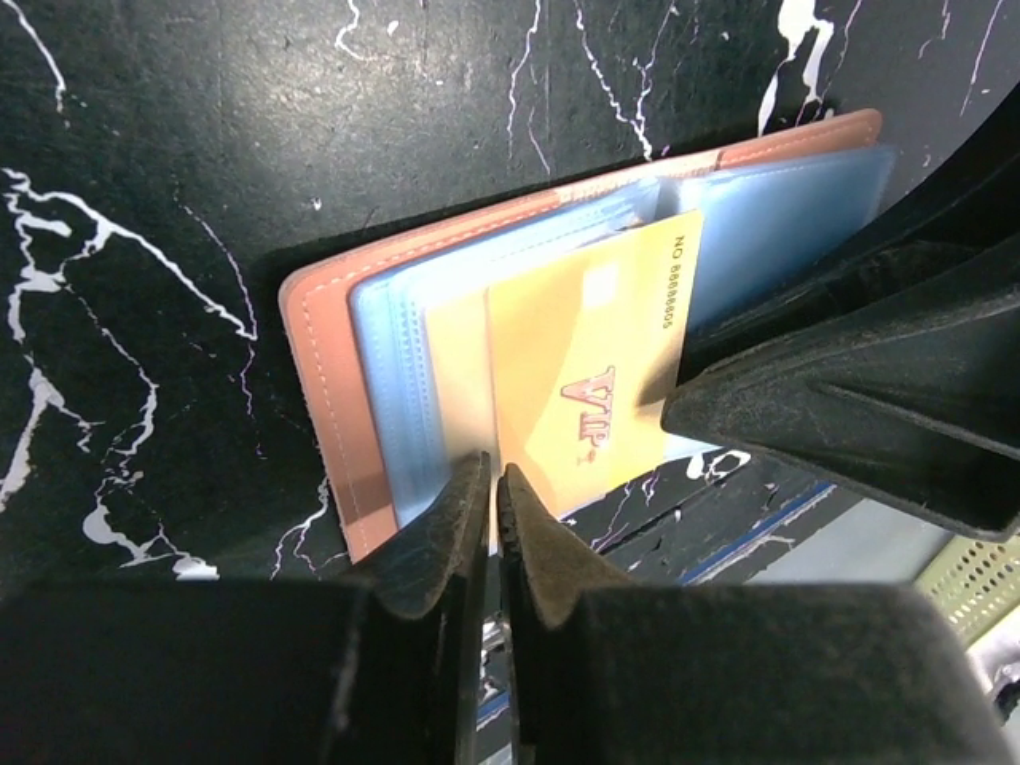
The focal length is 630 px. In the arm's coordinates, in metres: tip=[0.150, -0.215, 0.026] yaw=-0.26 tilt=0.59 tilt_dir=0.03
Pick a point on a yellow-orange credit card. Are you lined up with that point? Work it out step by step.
Yellow-orange credit card: pixel (585, 330)
Where the gripper would land: (466, 436)
Gap right in the picture: about 0.024 m
Gap up in the picture: about 0.030 m
Picture right, in the arm's axes = (cos(yaw), sin(yaw)) = (cos(-0.26), sin(-0.26)) = (0.966, -0.257)
Picture up, in the arm's axes = (-sin(yaw), cos(yaw)) = (0.257, 0.966)
Move = gap right * picture right + gap up * picture up = 0.024 * (0.966, -0.257) + 0.030 * (0.257, 0.966) = (0.031, 0.023) m
Target = tip + move = (0.150, -0.215) + (0.031, 0.023) = (0.181, -0.192) m
Length of the move = sqrt(0.031^2 + 0.023^2) = 0.039 m
Lined up (within 0.02 m)? 0.039 >= 0.02, so no
